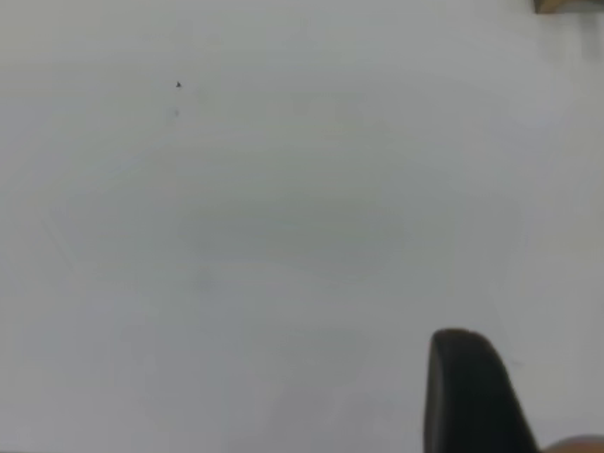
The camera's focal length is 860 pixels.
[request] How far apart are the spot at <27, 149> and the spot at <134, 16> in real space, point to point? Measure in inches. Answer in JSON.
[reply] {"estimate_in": 4.5}
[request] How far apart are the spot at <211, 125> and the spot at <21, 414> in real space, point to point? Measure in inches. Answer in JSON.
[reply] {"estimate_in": 7.8}
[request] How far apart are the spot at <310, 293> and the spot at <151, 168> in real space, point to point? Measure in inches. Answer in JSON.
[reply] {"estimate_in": 4.9}
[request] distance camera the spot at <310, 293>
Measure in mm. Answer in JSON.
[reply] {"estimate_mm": 486}
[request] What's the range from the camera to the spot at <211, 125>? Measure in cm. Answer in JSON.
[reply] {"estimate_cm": 52.9}
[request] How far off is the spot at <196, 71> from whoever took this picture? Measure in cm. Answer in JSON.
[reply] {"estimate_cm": 54.5}
